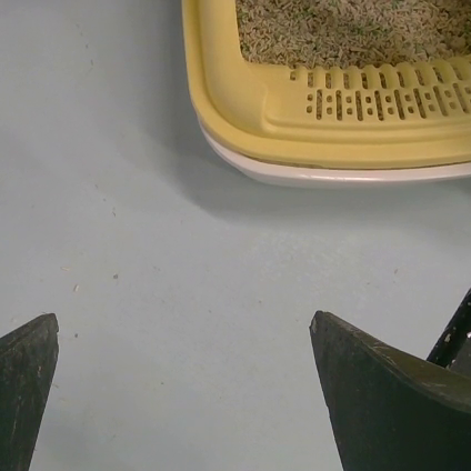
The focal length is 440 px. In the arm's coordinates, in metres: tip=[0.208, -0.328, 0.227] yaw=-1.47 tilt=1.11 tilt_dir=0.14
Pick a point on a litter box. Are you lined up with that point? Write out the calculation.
Litter box: at (457, 117)
Spot straight below the gripper: (213, 348)
Gap right in the picture ≈ 0.162 m
Gap up in the picture ≈ 0.137 m
Picture right, in the arm's axes = (cos(yaw), sin(yaw)) = (cos(-1.47), sin(-1.47)) = (0.101, -0.995)
Picture up, in the arm's axes = (-sin(yaw), cos(yaw)) = (0.995, 0.101)
Move = gap right · picture right + gap up · picture up = 0.162 · (0.101, -0.995) + 0.137 · (0.995, 0.101) = (0.153, -0.147) m
New position = tip + move = (0.208, -0.328) + (0.153, -0.147) = (0.361, -0.475) m
Distance to move = √(0.153² + (-0.147)²) = 0.212 m
Lined up (within 0.02 m)? 0.212 ≥ 0.02, so no
